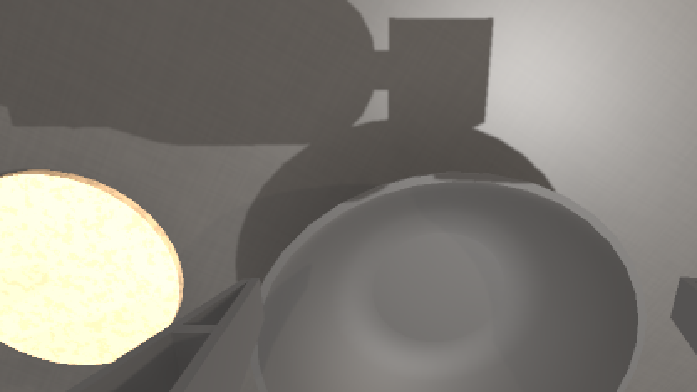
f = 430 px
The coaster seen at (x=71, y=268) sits 18 cm from the gripper's fingertips.
